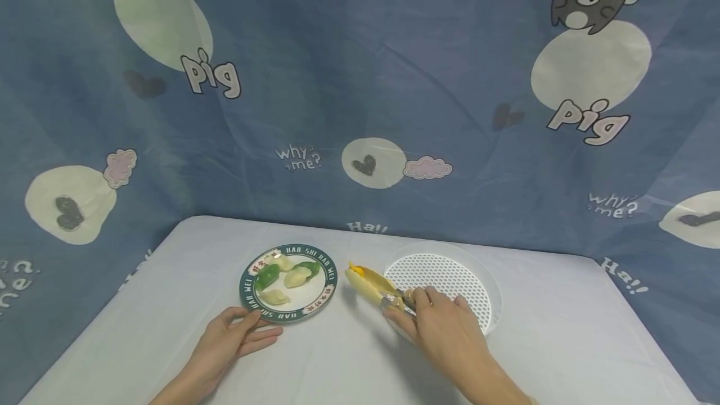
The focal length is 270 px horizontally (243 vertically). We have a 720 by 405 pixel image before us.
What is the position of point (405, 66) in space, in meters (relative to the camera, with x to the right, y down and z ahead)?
(0.053, -0.221, 0.397)

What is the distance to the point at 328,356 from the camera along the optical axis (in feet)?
1.44

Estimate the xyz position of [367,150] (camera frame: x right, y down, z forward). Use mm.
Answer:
(-3, -105, 503)

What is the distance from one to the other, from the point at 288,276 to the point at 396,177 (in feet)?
0.99

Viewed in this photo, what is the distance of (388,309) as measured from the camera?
405mm

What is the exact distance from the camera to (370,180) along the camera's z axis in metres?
0.55

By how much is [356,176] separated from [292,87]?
21.2 cm

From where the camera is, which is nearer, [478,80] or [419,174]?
[478,80]

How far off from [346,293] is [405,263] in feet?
0.47

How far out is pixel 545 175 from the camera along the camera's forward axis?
52.5 cm

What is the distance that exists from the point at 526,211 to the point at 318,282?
468 mm

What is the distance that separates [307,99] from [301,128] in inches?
2.50

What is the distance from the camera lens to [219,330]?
403 millimetres

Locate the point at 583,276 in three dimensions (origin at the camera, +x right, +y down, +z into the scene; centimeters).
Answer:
(46.5, 18.0, 59.2)

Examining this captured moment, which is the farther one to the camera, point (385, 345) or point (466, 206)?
point (466, 206)

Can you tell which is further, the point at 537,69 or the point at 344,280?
the point at 344,280

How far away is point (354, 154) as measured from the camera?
0.52 metres

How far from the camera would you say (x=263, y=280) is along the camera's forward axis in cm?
50.8

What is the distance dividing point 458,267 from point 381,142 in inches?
13.51

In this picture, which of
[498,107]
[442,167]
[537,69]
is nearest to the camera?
[537,69]

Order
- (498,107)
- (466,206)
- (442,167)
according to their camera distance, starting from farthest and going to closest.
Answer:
(466,206), (442,167), (498,107)

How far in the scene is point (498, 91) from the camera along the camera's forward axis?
1.433 feet

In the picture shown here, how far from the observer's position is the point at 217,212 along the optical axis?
2.216 ft
